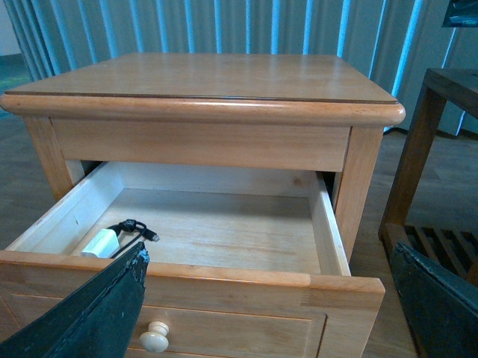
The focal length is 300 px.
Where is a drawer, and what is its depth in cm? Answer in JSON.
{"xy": [249, 280], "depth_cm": 23.1}
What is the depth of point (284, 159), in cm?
37.0
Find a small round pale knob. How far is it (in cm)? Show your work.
Location: (153, 339)
Edge pixels: (140, 337), (165, 337)
Size in the image = 165 - 140 = 25 px
True size ≈ 2.2 cm
Distance = focal length * true size / size in the image = 300 * 2.2 / 25 = 26.4 cm
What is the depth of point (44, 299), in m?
0.264
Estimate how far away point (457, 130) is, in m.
1.580
